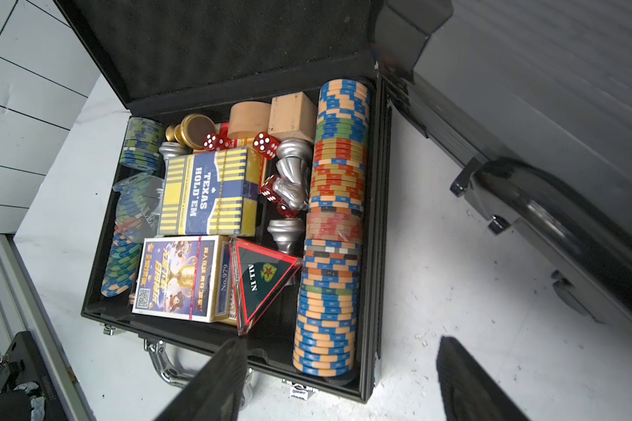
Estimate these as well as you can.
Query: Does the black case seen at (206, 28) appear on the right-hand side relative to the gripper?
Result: no
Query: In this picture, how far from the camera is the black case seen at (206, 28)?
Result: 9 in
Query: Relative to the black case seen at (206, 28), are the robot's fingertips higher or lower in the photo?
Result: lower
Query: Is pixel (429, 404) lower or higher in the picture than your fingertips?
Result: lower
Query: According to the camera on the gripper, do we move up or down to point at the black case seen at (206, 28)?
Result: up
